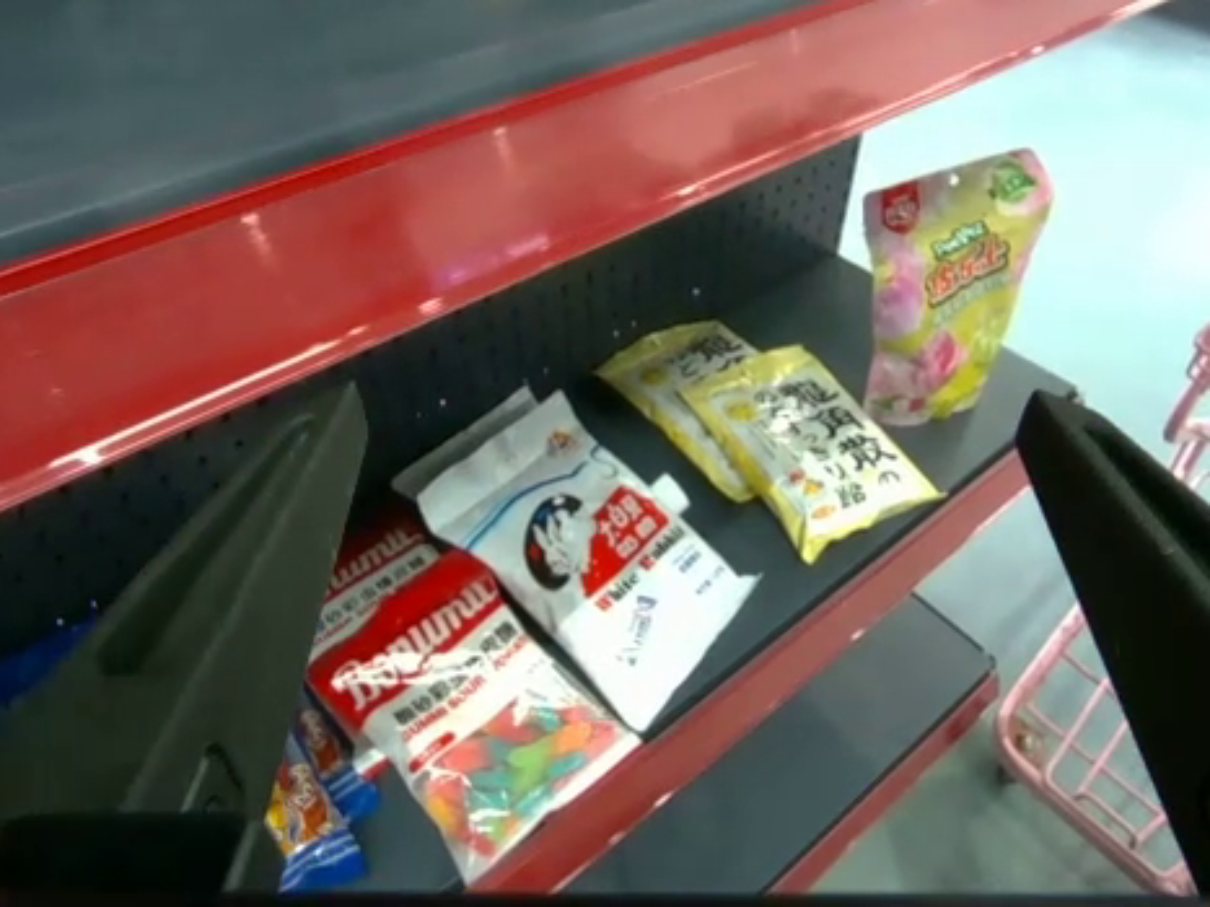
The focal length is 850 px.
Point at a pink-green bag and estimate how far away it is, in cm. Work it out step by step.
Position in the image: (962, 283)
Endpoints: (958, 167), (958, 413)
Size in the image = 413 - 167 = 246 px
Physical size ≈ 19.6 cm
Distance = focal length · physical size / size in the image = 850 · 19.6 / 246 = 67.7 cm
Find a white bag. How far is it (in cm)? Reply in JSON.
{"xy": [581, 558], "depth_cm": 56.0}
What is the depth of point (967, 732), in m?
1.008
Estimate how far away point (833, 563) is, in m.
0.605
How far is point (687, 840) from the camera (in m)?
0.835
